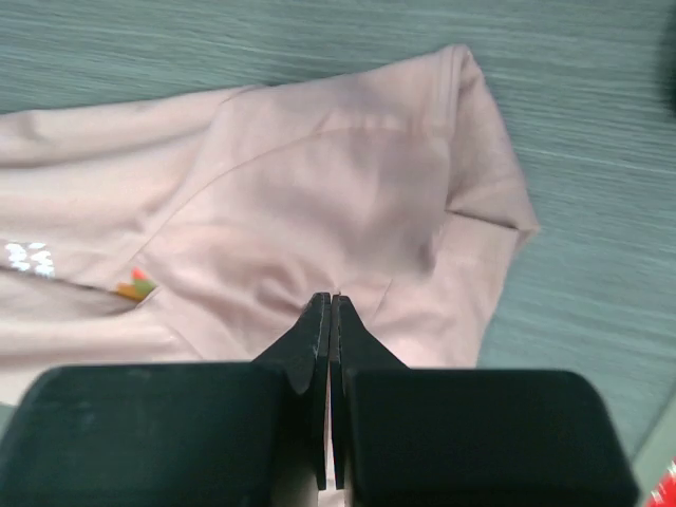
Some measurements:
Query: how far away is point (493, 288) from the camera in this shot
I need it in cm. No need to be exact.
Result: about 22 centimetres
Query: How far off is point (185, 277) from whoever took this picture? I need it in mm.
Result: about 254 millimetres
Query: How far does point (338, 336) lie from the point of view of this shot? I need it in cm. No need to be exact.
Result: about 10 centimetres
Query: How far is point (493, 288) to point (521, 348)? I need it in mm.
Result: about 44 millimetres
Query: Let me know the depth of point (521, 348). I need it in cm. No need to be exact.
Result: about 23 centimetres
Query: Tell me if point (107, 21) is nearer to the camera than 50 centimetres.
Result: yes
